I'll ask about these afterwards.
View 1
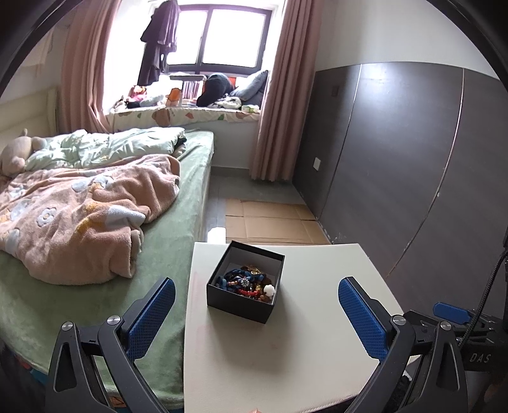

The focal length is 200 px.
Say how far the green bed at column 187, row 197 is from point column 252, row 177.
Roughly 122 centimeters.
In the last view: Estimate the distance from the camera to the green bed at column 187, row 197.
58 centimeters from the camera.
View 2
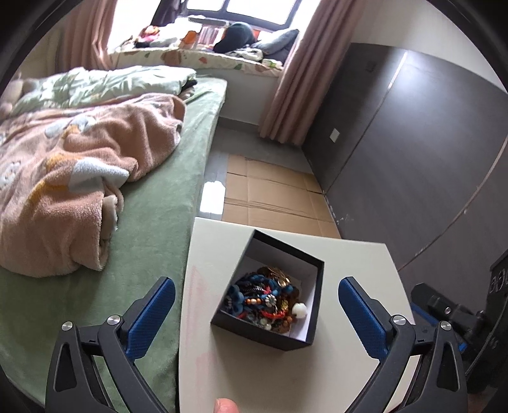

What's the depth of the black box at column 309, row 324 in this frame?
Looks like 19 centimeters.
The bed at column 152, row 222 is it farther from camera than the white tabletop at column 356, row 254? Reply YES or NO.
NO
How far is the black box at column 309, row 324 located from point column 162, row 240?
I'd say 22 centimeters.
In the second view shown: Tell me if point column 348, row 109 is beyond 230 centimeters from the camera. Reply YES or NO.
NO
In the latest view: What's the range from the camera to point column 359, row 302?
8 centimeters from the camera.
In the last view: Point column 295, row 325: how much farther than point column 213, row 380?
Around 6 centimeters deeper.
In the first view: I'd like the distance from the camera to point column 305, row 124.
Approximately 162 centimeters.
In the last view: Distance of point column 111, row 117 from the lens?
27 centimeters, roughly.
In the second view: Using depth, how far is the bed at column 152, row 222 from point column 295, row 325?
I get 24 centimeters.
